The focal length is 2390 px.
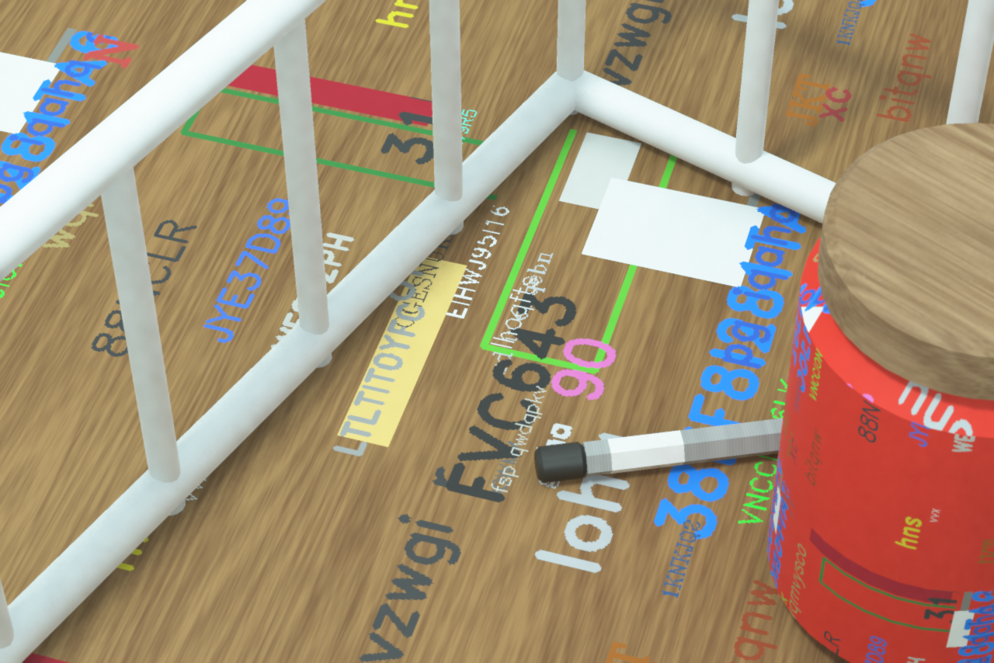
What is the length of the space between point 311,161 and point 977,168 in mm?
140

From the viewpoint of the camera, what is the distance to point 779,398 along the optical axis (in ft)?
1.766

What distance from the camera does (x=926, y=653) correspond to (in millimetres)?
471

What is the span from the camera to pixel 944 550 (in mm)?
447

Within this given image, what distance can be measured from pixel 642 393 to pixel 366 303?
0.218ft

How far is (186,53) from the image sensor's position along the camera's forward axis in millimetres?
453

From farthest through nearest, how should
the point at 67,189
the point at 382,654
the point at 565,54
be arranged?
the point at 565,54 → the point at 382,654 → the point at 67,189

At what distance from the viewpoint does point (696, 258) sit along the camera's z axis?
0.568m

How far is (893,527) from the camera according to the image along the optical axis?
447 millimetres

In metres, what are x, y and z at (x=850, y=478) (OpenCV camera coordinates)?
(0.066, 0.027, 0.446)

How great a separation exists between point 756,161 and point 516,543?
0.122 m

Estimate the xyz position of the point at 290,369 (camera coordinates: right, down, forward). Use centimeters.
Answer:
(-4.6, 0.9, 53.1)

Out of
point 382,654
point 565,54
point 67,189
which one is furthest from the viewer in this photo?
point 565,54

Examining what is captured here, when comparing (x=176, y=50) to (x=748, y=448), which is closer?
(x=748, y=448)

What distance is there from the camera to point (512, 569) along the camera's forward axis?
506mm

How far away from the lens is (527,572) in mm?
505

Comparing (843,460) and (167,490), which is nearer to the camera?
(843,460)

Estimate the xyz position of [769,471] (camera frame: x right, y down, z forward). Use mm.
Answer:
(60, 31, 524)

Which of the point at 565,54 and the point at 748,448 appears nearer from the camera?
the point at 748,448

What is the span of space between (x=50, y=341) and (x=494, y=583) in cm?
12.4

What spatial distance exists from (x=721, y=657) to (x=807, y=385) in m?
0.073

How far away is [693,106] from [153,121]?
19.9 cm

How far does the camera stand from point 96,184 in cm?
43.3
